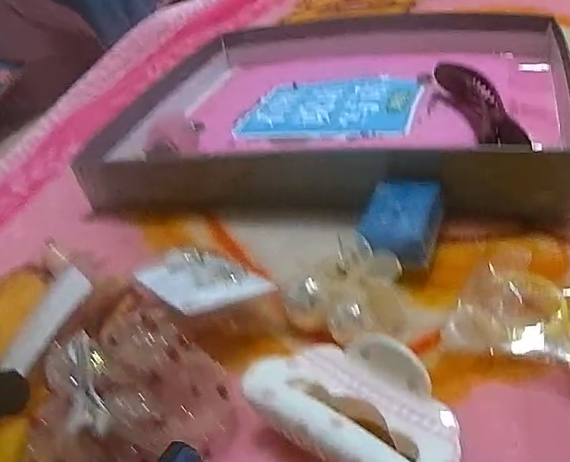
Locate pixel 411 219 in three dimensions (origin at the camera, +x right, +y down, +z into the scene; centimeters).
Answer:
(5.3, -0.5, 21.1)

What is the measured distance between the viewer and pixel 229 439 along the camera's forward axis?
6.75 inches

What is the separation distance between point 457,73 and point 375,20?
0.138 m

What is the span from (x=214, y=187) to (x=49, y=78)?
539mm

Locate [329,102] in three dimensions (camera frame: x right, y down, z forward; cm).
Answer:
(2.8, -9.2, 36.0)

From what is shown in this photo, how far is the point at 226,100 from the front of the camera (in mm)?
425

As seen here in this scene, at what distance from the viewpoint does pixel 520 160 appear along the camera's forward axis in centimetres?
20.8

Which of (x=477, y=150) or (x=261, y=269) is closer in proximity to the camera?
(x=477, y=150)

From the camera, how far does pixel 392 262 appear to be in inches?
7.59

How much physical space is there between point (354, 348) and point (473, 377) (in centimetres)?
4.7

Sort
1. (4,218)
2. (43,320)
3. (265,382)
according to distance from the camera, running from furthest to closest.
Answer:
(4,218), (43,320), (265,382)

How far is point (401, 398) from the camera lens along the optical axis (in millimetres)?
142

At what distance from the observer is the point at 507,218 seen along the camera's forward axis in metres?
0.232

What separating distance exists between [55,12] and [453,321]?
2.145 ft

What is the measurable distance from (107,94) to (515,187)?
482mm

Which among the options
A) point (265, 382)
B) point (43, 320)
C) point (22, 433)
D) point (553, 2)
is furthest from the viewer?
point (553, 2)

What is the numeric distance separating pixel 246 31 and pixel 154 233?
9.95 inches

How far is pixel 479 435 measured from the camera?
0.149 m

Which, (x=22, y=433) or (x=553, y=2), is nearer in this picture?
(x=22, y=433)

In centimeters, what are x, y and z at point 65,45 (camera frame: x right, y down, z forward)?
(-32.5, -27.0, 66.1)

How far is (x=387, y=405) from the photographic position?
0.141m

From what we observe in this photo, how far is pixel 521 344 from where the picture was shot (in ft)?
0.524

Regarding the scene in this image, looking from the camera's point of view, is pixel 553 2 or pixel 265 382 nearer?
pixel 265 382
